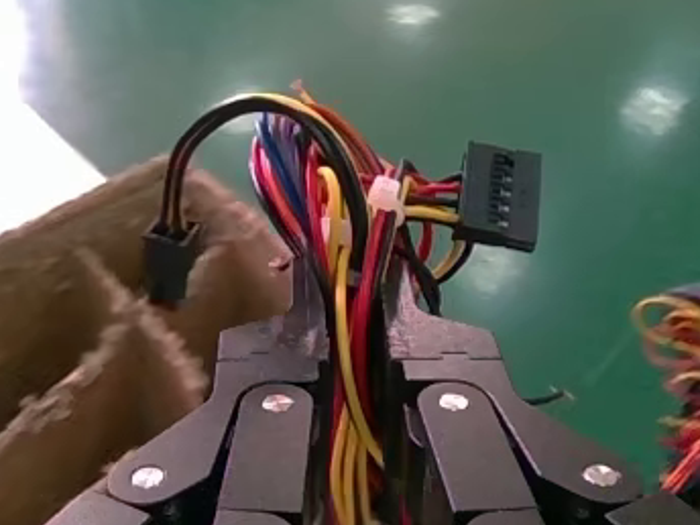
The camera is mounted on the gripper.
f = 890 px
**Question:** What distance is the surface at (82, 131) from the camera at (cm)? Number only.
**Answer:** 219

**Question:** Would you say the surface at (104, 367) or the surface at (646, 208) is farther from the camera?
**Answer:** surface at (646, 208)

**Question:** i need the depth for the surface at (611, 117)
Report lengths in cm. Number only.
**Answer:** 230

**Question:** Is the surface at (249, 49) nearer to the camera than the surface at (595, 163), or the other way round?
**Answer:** surface at (595, 163)

